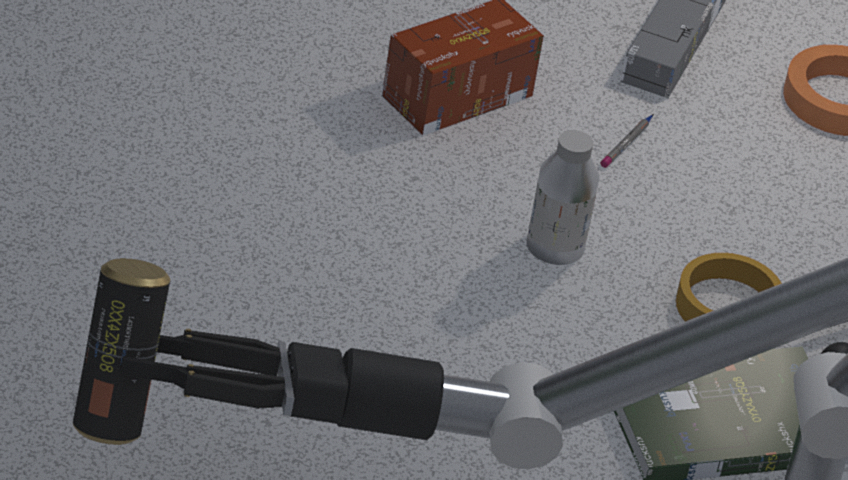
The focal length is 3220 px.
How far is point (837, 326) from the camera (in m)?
2.79
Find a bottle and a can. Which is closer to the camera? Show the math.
Bottle: at (564, 201), depth ≈ 275.9 cm
Can: at (116, 338), depth ≈ 240.1 cm
Compare the depths: 240.1 < 275.9
Closer to the camera: can
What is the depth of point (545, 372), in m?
2.48
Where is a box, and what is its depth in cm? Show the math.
Position in the image: (462, 65)
Edge pixels: (382, 93), (543, 37)
Apparent size = sqrt((543 - 382)^2 + (93 - 37)^2) = 170 px
True size ≈ 15.6 cm
Depth = focal length * true size / apparent size = 3220 * 15.6 / 170 = 295.5 cm
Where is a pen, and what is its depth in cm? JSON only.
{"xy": [625, 142], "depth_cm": 293.6}
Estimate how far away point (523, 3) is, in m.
3.09
